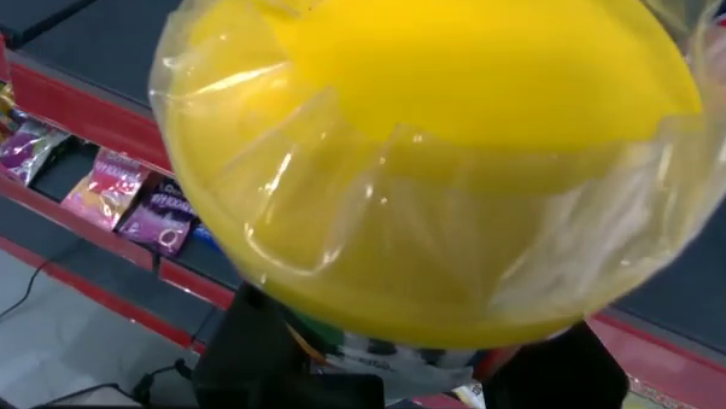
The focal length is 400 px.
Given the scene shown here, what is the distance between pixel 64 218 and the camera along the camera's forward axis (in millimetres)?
698

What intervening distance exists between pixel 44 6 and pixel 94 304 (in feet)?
3.079

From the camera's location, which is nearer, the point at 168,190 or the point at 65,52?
the point at 65,52

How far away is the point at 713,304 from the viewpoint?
278 millimetres

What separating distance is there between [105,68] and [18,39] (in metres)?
0.089

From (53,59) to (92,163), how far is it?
0.504 meters

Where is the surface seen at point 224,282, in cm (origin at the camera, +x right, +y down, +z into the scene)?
(-22.9, 13.0, 65.2)

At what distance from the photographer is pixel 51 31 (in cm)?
32.9

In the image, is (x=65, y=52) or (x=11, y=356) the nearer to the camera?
(x=65, y=52)

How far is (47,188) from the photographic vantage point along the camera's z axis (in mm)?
700

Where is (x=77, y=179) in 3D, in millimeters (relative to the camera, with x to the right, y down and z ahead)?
(-526, -47, 717)

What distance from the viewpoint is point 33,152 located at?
70.7 cm

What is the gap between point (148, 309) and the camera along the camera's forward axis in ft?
3.209

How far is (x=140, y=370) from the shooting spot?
991 mm

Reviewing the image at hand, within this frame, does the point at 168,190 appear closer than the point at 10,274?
Yes

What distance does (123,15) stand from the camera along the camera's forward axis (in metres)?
0.355

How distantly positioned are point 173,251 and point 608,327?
0.621 meters
